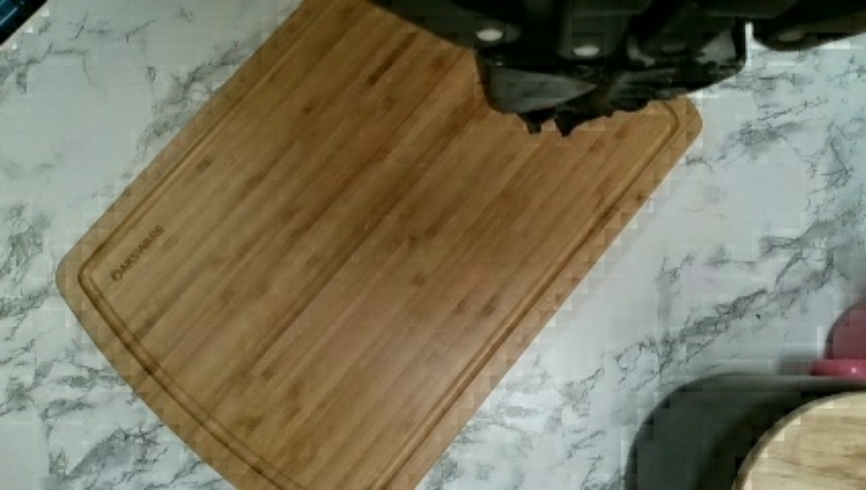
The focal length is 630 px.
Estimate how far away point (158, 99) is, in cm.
48.9
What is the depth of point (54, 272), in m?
0.458
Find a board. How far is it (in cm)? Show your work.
Location: (358, 266)
Opposite edges: (216, 96), (526, 346)
Size in the image = sqrt((526 - 216)^2 + (346 - 96)^2) = 398 px
Physical size: about 29.5 cm
Depth = focal length * physical size / size in the image = 630 * 29.5 / 398 = 46.7 cm
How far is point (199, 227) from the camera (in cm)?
45.6
